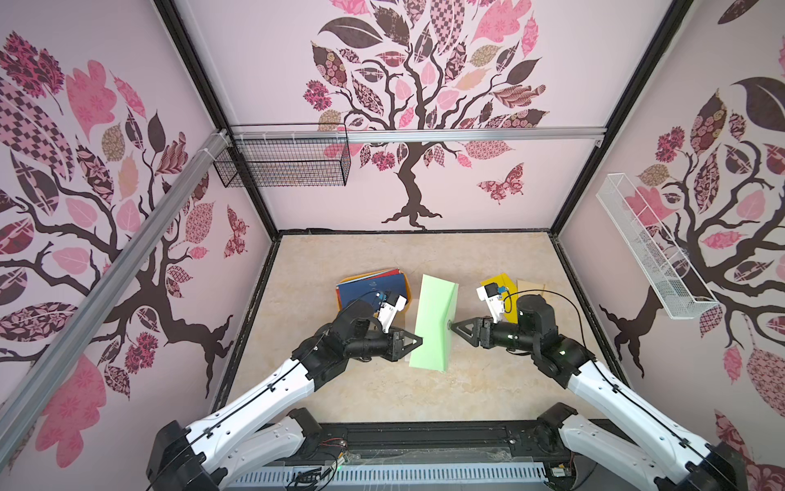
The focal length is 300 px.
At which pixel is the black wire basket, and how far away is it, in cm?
(238, 165), 100.0 cm
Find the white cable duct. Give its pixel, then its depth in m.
(478, 473), 0.715 m
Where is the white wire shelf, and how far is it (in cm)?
(641, 235), 84.0 cm
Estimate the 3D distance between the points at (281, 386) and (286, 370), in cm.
2.6
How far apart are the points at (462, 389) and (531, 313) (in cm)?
37.7
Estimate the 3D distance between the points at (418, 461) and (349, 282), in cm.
53.8
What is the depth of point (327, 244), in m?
1.21
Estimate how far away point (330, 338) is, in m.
0.58
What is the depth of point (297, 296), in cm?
105.0
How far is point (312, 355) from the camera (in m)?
0.53
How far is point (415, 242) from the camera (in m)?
1.22
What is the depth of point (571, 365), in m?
0.54
